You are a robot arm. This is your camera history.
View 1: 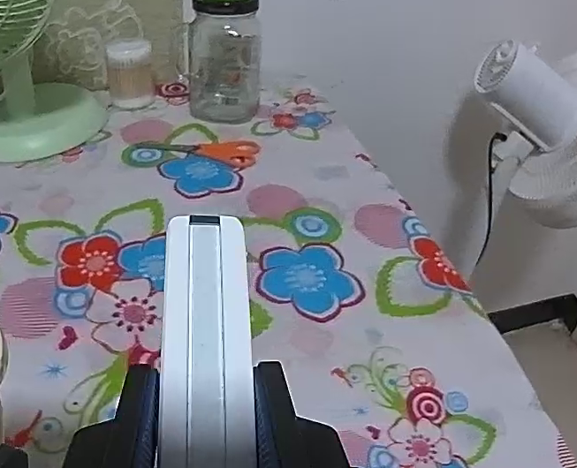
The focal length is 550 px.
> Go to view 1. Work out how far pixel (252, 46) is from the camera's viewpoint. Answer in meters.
0.561 m
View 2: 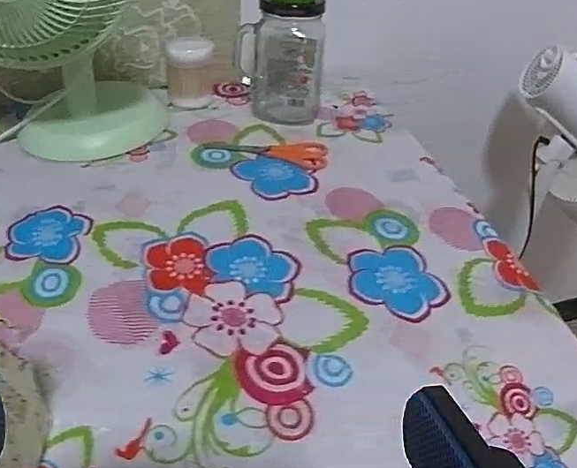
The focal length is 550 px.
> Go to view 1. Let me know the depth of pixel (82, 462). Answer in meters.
0.083 m
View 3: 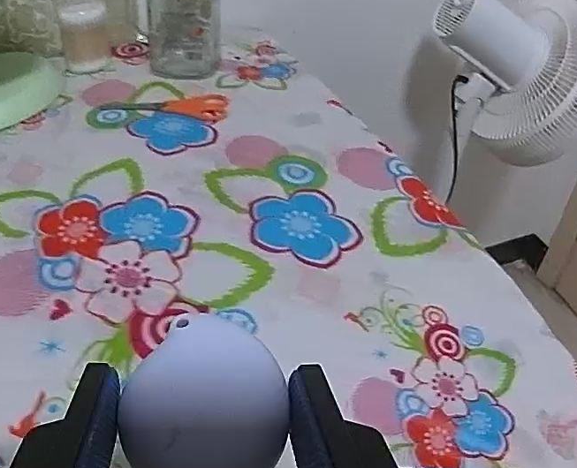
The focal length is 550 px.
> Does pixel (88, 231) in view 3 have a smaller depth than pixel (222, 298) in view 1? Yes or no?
No
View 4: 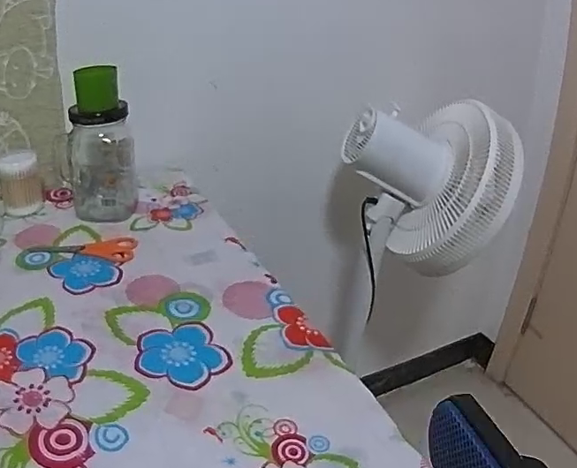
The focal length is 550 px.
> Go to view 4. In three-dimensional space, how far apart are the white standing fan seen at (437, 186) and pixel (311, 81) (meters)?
0.260 m
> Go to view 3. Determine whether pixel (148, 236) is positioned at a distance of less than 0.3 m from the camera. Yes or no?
No
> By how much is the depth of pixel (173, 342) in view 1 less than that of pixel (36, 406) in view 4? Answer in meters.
0.259 m
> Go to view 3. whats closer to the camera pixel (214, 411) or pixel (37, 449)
Pixel (37, 449)
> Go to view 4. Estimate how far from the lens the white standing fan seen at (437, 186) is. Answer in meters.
0.804 m
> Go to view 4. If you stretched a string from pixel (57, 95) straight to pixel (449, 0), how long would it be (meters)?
0.698 m
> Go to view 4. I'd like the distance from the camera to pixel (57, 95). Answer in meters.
0.677 m
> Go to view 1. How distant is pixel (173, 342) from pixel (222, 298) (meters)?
0.016 m
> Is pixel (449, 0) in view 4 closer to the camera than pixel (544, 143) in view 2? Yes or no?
No
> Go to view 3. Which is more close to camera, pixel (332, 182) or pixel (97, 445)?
Pixel (97, 445)
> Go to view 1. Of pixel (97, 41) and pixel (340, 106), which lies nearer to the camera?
Pixel (97, 41)
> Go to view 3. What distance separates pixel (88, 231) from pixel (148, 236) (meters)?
0.044 m
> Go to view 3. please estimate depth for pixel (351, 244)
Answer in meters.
0.385 m
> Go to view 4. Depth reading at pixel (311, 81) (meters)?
0.855 m
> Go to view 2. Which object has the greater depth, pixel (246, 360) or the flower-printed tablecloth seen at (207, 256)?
The flower-printed tablecloth seen at (207, 256)
